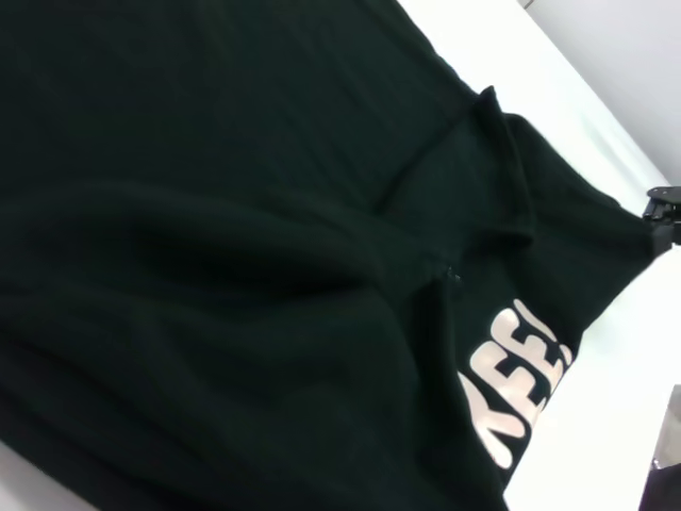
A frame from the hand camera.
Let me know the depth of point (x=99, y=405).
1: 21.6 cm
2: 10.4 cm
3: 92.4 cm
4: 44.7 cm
1: 21.6 cm
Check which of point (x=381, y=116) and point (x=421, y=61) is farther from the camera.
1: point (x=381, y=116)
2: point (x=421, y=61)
2: point (x=421, y=61)
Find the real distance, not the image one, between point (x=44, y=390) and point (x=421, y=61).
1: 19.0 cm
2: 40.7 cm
2: 40.7 cm
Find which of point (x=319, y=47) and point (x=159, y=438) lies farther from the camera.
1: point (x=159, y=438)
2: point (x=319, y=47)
2: point (x=319, y=47)
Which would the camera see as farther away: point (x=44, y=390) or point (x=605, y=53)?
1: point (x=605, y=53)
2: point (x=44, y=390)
1: point (x=605, y=53)
